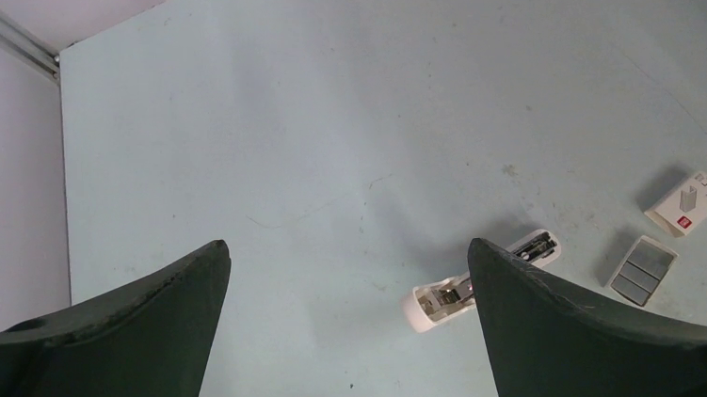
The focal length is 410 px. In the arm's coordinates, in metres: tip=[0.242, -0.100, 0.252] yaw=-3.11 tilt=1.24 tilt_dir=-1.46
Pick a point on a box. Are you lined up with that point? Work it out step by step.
Box: at (688, 203)
Going straight down, the gripper lands at: (411, 307)
Gap right in the image ≈ 0.237 m
Gap up in the image ≈ 0.077 m
Image right, in the arm's axes = (cos(yaw), sin(yaw)) = (cos(-3.11), sin(-3.11)) = (-1.000, -0.032)
Image up, in the arm's axes = (-sin(yaw), cos(yaw)) = (0.032, -1.000)
Move = gap right × image right + gap up × image up = 0.237 × (-1.000, -0.032) + 0.077 × (0.032, -1.000) = (-0.235, -0.085) m
Target = tip + move = (0.242, -0.100) + (-0.235, -0.085) = (0.007, -0.185) m
Length of the move = √((-0.235)² + (-0.085)²) = 0.250 m
Lined up (within 0.02 m)? 0.250 ≥ 0.02, so no
